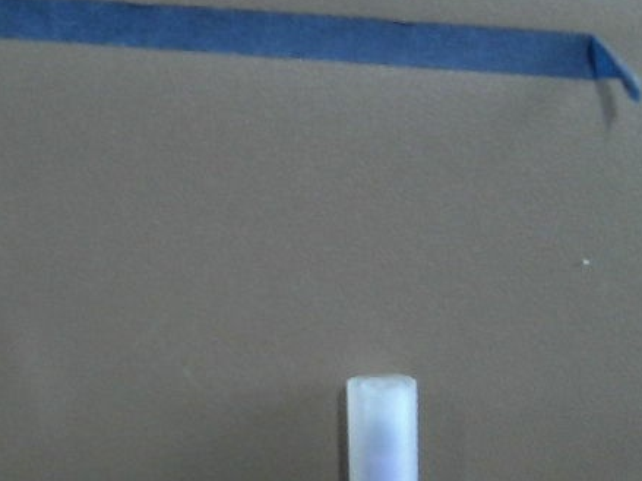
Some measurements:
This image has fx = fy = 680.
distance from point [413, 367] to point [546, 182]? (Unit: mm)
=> Looks like 52mm.
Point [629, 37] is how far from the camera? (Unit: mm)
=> Maybe 158mm.
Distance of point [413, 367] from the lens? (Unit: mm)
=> Approximately 159mm.
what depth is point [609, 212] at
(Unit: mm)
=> It's about 159mm away.
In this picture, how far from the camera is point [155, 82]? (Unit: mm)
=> It's roughly 155mm from the lens.
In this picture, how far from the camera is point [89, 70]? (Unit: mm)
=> The depth is 154mm.
